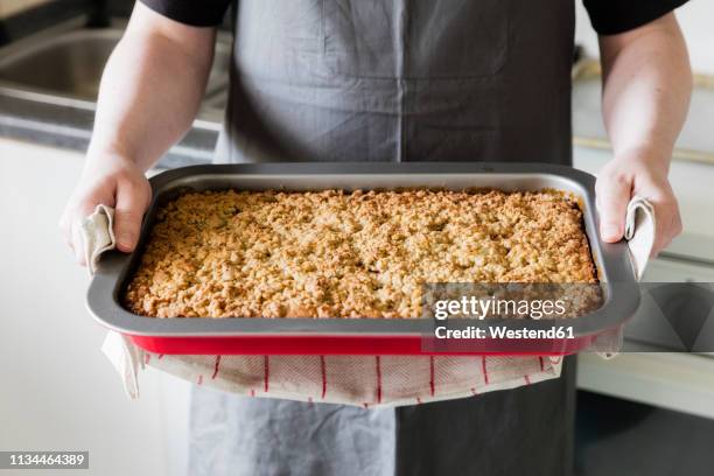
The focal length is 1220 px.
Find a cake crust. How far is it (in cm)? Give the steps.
Position in the image: (348, 250)
Edge pixels: (134, 274), (582, 236)
Size in pixels = √((582 − 134)² + (274 − 236)²) = 450 px
Real size ≈ 36.1 cm
Distance from the camera = focal length × real size / size in pixels = 1220 × 36.1 / 450 = 97.9 cm
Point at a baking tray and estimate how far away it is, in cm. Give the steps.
Position in the image: (358, 330)
Edge pixels: (92, 284), (624, 251)
Size in pixels = √((624 − 92)² + (284 − 251)²) = 533 px
Real size ≈ 38.6 cm
Distance from the camera = focal length × real size / size in pixels = 1220 × 38.6 / 533 = 88.4 cm
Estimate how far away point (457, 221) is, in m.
1.009
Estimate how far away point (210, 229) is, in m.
1.011
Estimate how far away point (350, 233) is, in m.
1.002
